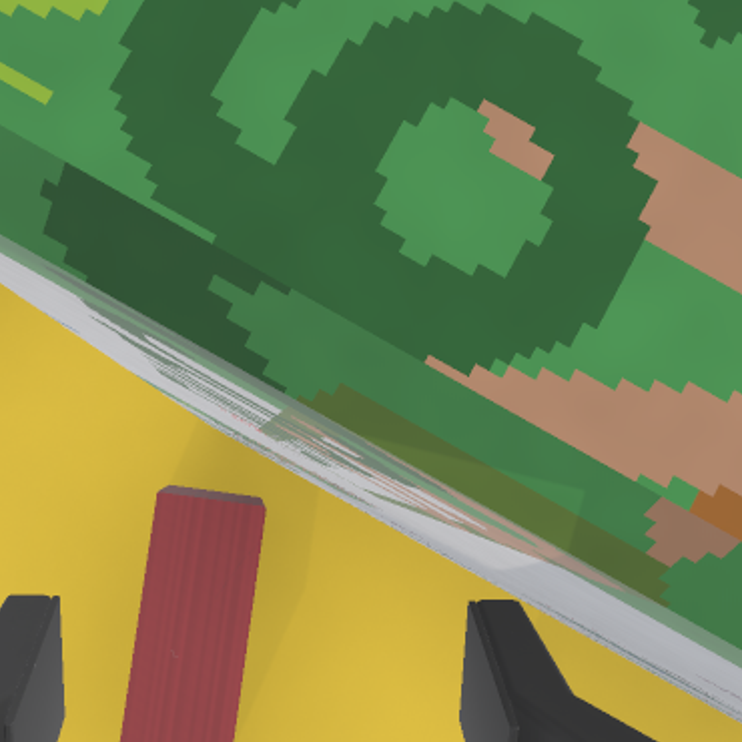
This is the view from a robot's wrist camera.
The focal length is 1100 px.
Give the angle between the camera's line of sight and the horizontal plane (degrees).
about 82 deg
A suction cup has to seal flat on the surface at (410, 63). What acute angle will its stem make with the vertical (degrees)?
about 0 deg
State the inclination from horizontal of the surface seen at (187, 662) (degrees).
about 0 deg
